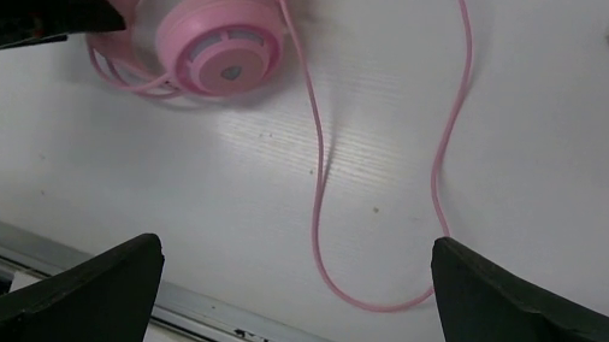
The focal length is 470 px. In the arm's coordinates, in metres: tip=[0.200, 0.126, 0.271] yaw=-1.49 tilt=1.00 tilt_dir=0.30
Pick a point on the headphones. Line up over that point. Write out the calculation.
Headphones: at (220, 40)
Where the gripper would land: (408, 236)
Error right in the image ≈ -0.125 m
Error up in the image ≈ 0.148 m
Image right, in the arm's axes = (cos(yaw), sin(yaw)) = (cos(-1.49), sin(-1.49)) = (0.081, -0.997)
Image up, in the arm's axes = (-sin(yaw), cos(yaw)) = (0.997, 0.081)
Move = error right * image right + error up * image up = -0.125 * (0.081, -0.997) + 0.148 * (0.997, 0.081) = (0.137, 0.137) m
Goal = tip + move = (0.200, 0.126) + (0.137, 0.137) = (0.337, 0.263) m
Distance to move = sqrt(0.137^2 + 0.137^2) = 0.194 m
Already lined up (within 0.02 m)? 0.194 >= 0.02, so no
